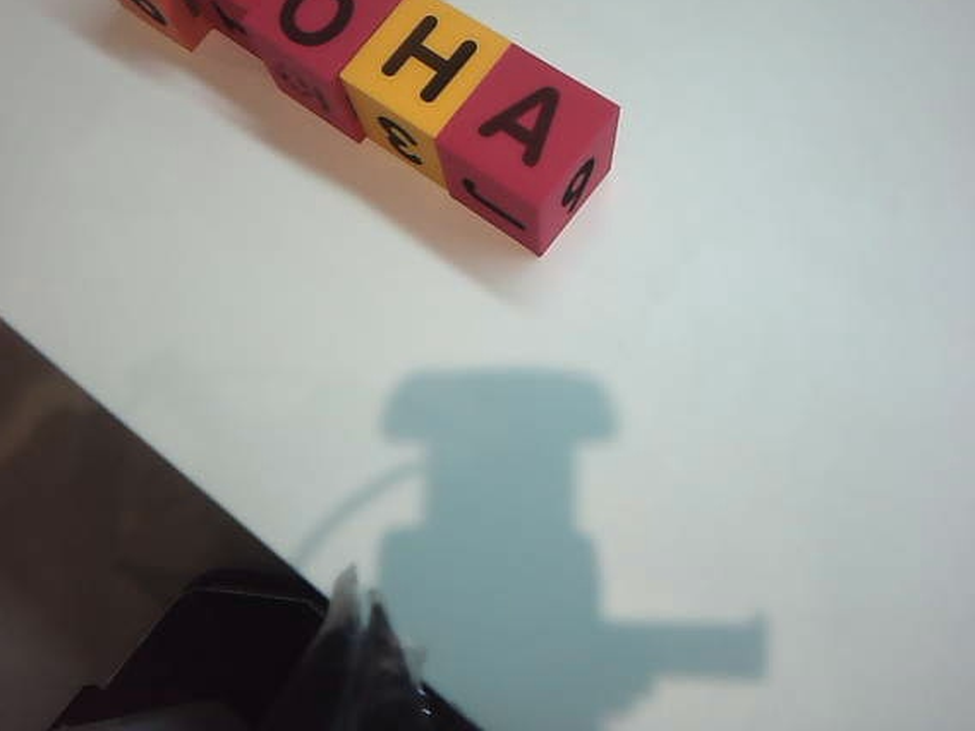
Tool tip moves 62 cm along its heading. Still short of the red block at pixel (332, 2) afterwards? no
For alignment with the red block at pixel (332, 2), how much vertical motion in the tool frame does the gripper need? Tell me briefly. I'd say 2.3 cm up.
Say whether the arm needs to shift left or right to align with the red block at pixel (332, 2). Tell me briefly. Left, judging by the image.
